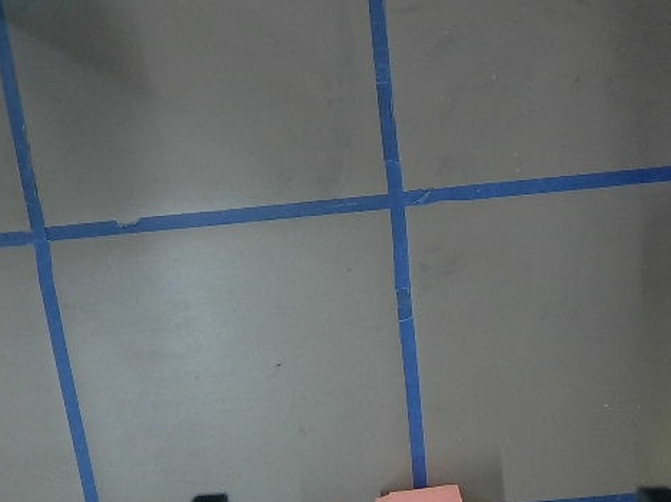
- depth at pixel (12, 384): 49.1cm.
- pixel (415, 112) distance from lens: 43.4cm.
- pixel (42, 196) depth value: 46.3cm.
- pixel (47, 183) / pixel (500, 462) distance: 37.2cm.
- viewer distance to pixel (500, 462): 47.8cm.
- pixel (42, 196) → pixel (9, 285) length: 6.8cm.
- lens-to-pixel (47, 183) distance: 46.1cm.
